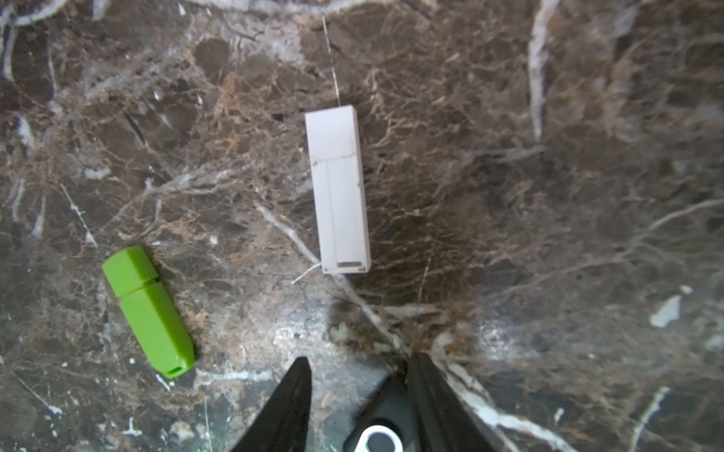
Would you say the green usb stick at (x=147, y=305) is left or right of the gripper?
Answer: Easy: left.
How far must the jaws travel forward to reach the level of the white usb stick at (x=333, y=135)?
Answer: Estimated 30 mm.
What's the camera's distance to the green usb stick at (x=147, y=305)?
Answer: The depth is 115 mm.
